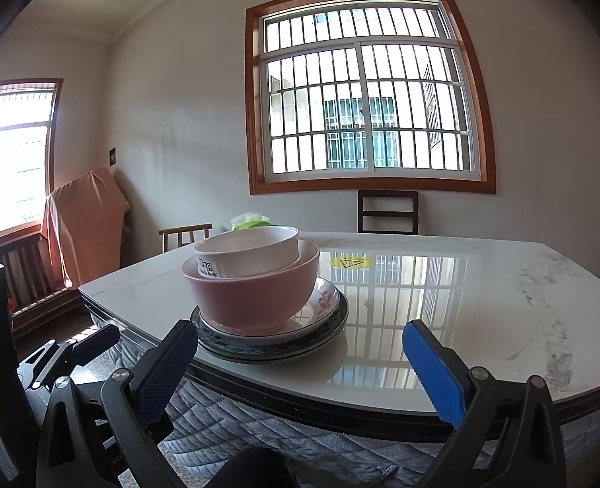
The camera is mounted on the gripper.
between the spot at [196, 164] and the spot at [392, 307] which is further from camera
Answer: The spot at [196, 164]
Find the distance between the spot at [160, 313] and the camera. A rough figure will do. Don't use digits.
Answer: Thirteen inches
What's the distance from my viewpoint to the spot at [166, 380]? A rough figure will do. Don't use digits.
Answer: Three inches
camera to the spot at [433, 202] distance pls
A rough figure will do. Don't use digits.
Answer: Forty-seven inches
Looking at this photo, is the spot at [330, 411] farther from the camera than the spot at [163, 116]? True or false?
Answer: False
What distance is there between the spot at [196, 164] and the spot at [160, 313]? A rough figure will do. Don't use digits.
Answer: Sixty-three inches
